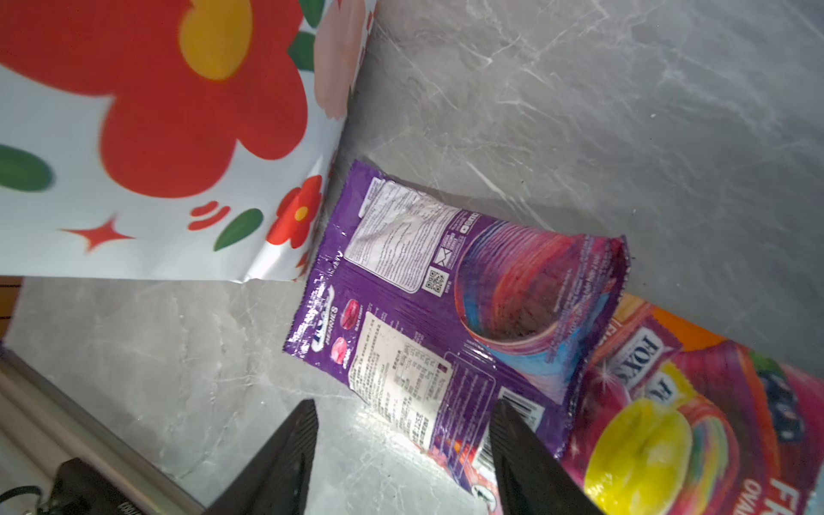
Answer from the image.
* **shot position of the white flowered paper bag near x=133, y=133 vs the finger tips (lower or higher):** Higher
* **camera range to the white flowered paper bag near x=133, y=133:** 8.8 centimeters
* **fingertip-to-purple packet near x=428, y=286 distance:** 6.6 centimeters
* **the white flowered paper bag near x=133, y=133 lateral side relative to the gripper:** Left
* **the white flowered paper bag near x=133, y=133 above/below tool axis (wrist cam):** Up by 7.7 centimeters
